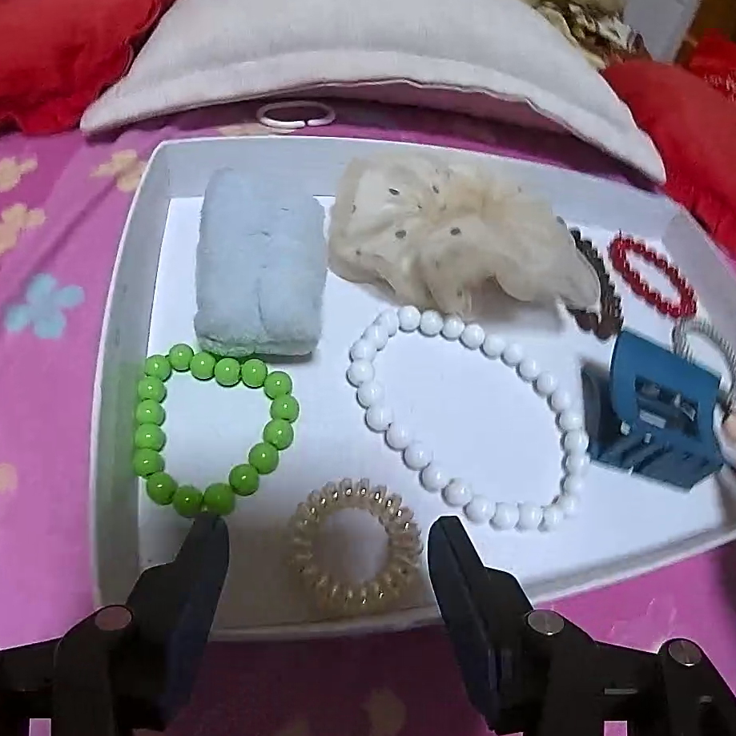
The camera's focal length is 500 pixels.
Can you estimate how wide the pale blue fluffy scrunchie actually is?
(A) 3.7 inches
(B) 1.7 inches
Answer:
(B) 1.7 inches
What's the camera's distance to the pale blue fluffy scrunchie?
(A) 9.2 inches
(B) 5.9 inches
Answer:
(B) 5.9 inches
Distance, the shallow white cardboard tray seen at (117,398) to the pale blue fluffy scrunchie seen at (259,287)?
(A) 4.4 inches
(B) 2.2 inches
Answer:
(B) 2.2 inches
